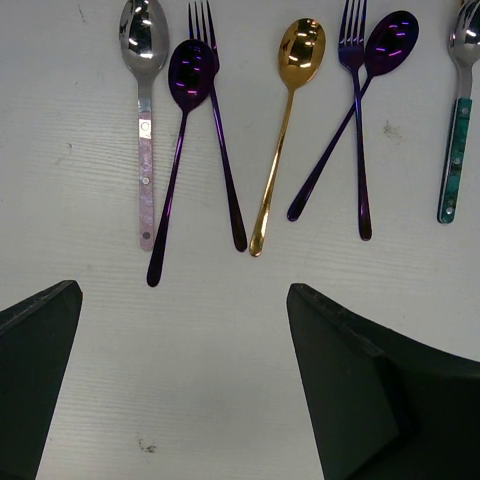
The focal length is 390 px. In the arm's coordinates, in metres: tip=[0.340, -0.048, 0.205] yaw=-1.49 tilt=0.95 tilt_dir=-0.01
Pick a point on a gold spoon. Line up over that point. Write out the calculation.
Gold spoon: pixel (303, 45)
Spot straight below the gripper: (167, 278)
Gap right in the picture ~ 0.111 m
Gap up in the picture ~ 0.196 m
Picture right, in the arm's axes = (cos(yaw), sin(yaw)) = (cos(-1.49), sin(-1.49)) = (0.081, -0.997)
Picture up, in the arm's axes = (-sin(yaw), cos(yaw)) = (0.997, 0.081)
Move = gap right * picture right + gap up * picture up = 0.111 * (0.081, -0.997) + 0.196 * (0.997, 0.081) = (0.204, -0.095) m
Target = tip + move = (0.340, -0.048) + (0.204, -0.095) = (0.544, -0.143) m
Distance to move = sqrt(0.204**2 + (-0.095)**2) = 0.225 m
Already lined up (within 0.02 m)? 0.225 >= 0.02, so no
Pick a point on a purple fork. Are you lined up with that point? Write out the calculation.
Purple fork: pixel (352, 35)
Spot straight below the gripper: (167, 278)
Gap right in the picture ~ 0.162 m
Gap up in the picture ~ 0.215 m
Picture right, in the arm's axes = (cos(yaw), sin(yaw)) = (cos(-1.49), sin(-1.49)) = (0.081, -0.997)
Picture up, in the arm's axes = (-sin(yaw), cos(yaw)) = (0.997, 0.081)
Move = gap right * picture right + gap up * picture up = 0.162 * (0.081, -0.997) + 0.215 * (0.997, 0.081) = (0.227, -0.144) m
Target = tip + move = (0.340, -0.048) + (0.227, -0.144) = (0.567, -0.192) m
Distance to move = sqrt(0.227**2 + (-0.144)**2) = 0.269 m
Lined up (within 0.02 m)? 0.269 >= 0.02, so no
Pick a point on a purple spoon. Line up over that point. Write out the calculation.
Purple spoon: pixel (392, 42)
Spot straight below the gripper: (167, 278)
Gap right in the picture ~ 0.191 m
Gap up in the picture ~ 0.202 m
Picture right, in the arm's axes = (cos(yaw), sin(yaw)) = (cos(-1.49), sin(-1.49)) = (0.081, -0.997)
Picture up, in the arm's axes = (-sin(yaw), cos(yaw)) = (0.997, 0.081)
Move = gap right * picture right + gap up * picture up = 0.191 * (0.081, -0.997) + 0.202 * (0.997, 0.081) = (0.217, -0.174) m
Target = tip + move = (0.340, -0.048) + (0.217, -0.174) = (0.557, -0.222) m
Distance to move = sqrt(0.217**2 + (-0.174)**2) = 0.278 m
Already lined up (within 0.02 m)? 0.278 >= 0.02, so no
